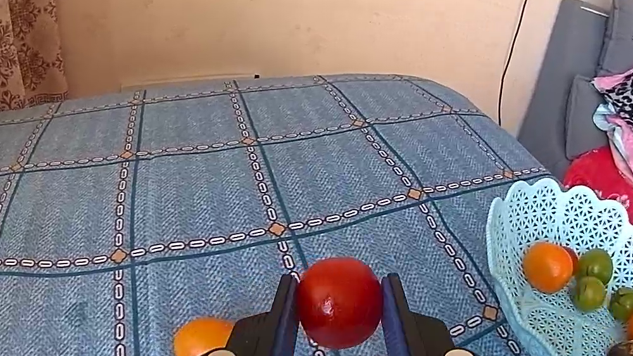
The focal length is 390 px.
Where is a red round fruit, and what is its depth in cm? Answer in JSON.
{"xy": [339, 302], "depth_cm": 10.9}
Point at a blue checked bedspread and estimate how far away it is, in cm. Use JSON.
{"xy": [91, 212], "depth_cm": 27.9}
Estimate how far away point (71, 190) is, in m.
0.291
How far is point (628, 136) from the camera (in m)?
1.102
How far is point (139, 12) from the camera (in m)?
0.879
